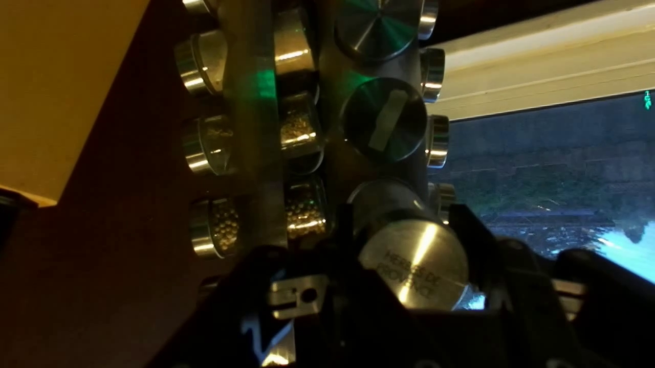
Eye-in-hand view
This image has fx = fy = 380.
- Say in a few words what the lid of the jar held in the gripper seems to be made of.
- Shiny metal
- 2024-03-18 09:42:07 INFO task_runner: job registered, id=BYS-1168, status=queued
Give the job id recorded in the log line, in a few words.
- BYS-1168
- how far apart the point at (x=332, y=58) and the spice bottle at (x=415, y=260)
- 14.3 cm
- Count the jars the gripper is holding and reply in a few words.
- Just one jar
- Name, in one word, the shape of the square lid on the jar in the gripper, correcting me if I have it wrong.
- Round
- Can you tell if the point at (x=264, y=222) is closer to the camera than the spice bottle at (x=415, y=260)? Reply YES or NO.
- NO
